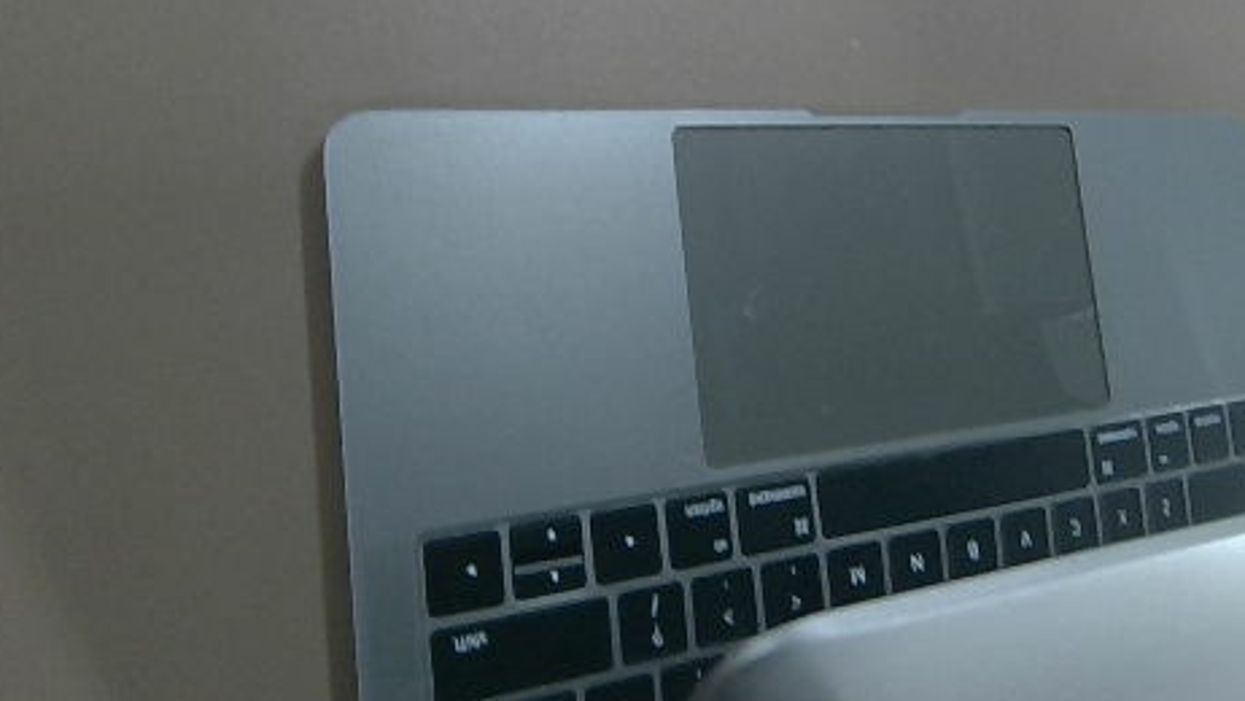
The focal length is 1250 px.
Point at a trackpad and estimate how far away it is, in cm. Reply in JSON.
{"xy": [882, 281], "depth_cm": 33.8}
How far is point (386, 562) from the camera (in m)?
0.265
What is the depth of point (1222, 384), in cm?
39.7
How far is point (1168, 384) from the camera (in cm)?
38.5
